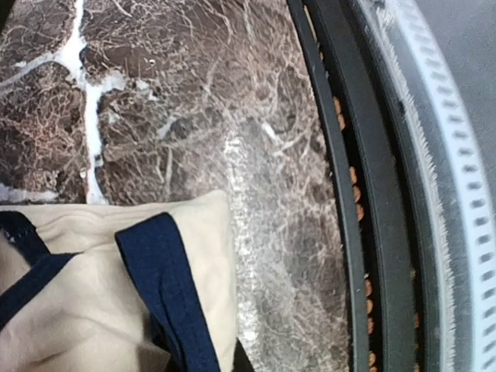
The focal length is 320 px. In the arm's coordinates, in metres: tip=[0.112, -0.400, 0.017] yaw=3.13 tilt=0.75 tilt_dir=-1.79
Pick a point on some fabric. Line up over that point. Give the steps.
Fabric: at (78, 345)
Spot straight below the gripper: (208, 350)
Offset right in the image ≈ -0.040 m
Offset up in the image ≈ 0.003 m
Image right, in the arm's axes = (cos(yaw), sin(yaw)) = (cos(3.13), sin(3.13)) = (-1.000, 0.012)
Image up, in the arm's axes = (-sin(yaw), cos(yaw)) = (-0.012, -1.000)
Move = offset right × image right + offset up × image up = -0.040 × (-1.000, 0.012) + 0.003 × (-0.012, -1.000) = (0.040, -0.003) m
Goal = tip + move = (0.112, -0.400) + (0.040, -0.003) = (0.152, -0.403) m
Length of the move = √(0.040² + (-0.003)²) = 0.040 m
Lined up to begin with (within 0.02 m)? 0.040 ≥ 0.02, so no
